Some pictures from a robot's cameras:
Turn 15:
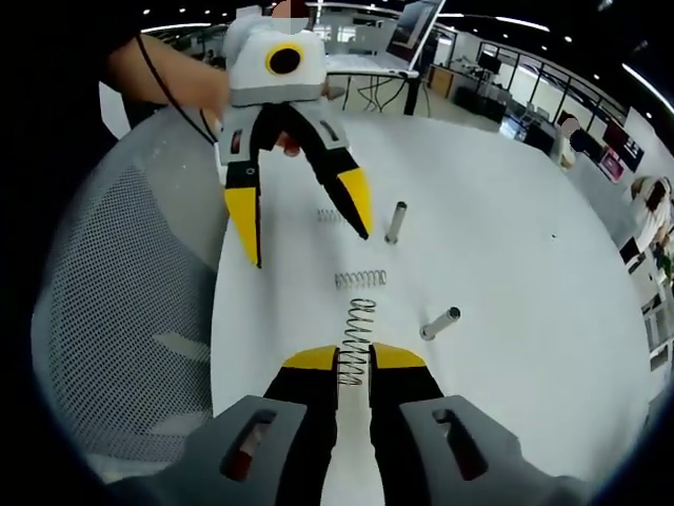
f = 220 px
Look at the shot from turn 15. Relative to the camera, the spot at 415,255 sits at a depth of 261 mm.
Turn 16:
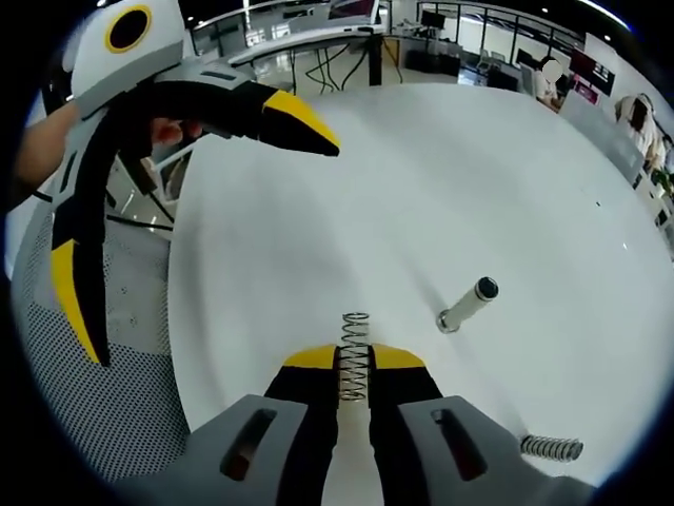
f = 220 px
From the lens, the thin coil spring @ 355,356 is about 114 mm away.
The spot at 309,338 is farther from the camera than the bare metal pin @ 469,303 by 39 mm.
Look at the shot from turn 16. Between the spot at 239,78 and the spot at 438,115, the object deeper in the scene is the spot at 438,115.
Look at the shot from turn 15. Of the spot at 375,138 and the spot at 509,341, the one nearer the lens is the spot at 509,341.
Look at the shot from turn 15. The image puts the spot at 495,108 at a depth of 3273 mm.
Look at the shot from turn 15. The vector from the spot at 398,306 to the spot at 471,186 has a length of 303 mm.
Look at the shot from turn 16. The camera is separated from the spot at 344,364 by 109 mm.
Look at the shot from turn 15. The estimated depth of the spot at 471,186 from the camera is 374 mm.
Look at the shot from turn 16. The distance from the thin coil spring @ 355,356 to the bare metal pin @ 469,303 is 67 mm.
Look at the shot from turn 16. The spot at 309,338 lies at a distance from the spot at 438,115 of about 376 mm.
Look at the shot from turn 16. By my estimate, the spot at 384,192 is 200 mm from the camera.
